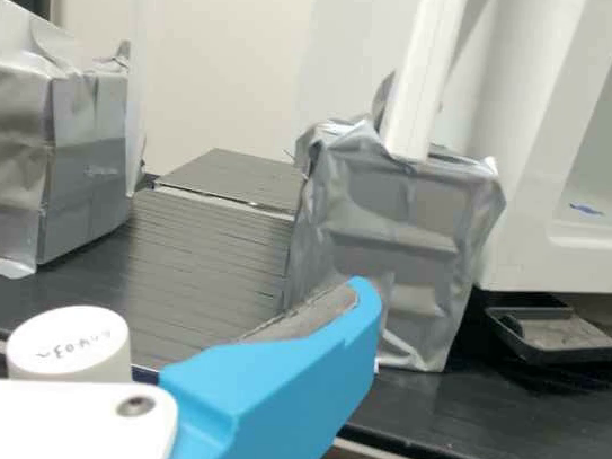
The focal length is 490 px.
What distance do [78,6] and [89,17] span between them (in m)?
0.03

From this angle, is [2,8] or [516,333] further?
[2,8]

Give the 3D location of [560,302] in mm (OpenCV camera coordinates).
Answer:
(166, 48, 328)

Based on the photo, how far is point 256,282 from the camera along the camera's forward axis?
335 millimetres

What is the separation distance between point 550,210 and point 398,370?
124mm

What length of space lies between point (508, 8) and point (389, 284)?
0.17 m

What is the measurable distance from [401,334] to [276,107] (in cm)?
88.0

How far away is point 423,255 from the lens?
0.25m

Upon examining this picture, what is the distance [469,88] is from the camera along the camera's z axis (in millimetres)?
302

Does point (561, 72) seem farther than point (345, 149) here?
Yes

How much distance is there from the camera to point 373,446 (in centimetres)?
21.7

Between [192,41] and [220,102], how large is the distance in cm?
13.8

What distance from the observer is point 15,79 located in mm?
261

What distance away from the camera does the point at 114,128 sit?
0.33 metres

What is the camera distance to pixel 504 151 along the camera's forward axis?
274 mm

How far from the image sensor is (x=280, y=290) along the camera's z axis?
0.33m

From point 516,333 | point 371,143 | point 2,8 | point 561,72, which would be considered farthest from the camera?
point 2,8

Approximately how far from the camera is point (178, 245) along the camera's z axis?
0.37 meters

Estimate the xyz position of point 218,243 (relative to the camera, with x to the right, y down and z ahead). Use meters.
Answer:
(-0.070, 0.011, 0.387)

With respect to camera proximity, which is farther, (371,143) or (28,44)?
(28,44)

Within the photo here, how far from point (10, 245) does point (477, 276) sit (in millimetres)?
273

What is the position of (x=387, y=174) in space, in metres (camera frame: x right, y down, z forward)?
(0.038, -0.026, 0.232)

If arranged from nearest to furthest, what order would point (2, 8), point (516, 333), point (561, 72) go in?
point (561, 72) < point (516, 333) < point (2, 8)
